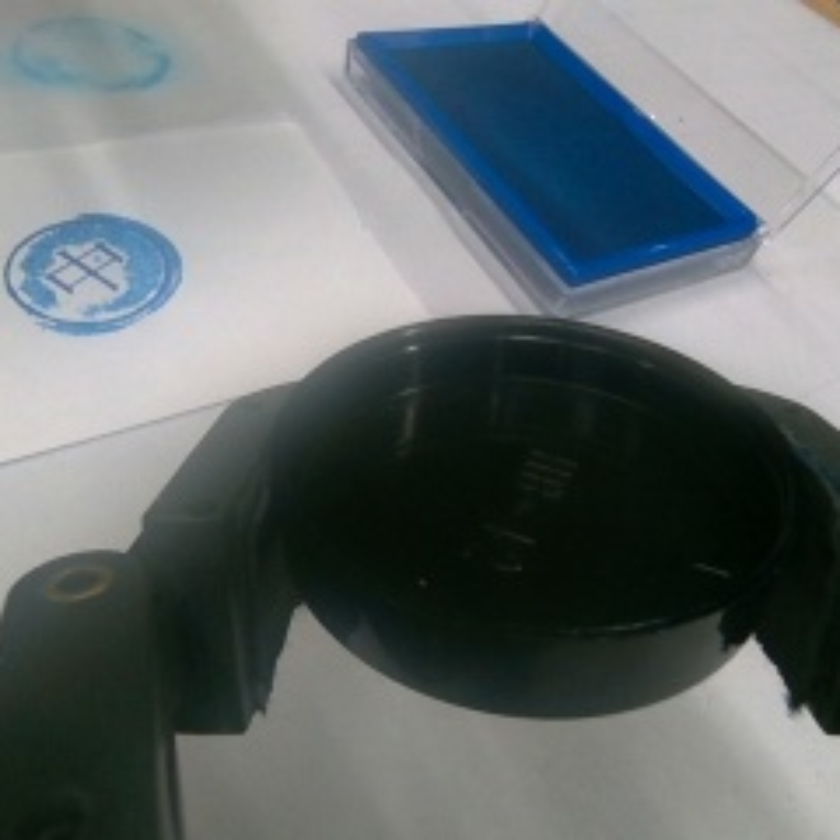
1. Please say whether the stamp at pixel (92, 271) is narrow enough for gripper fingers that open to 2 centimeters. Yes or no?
no
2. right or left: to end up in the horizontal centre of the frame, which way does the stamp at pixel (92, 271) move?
right
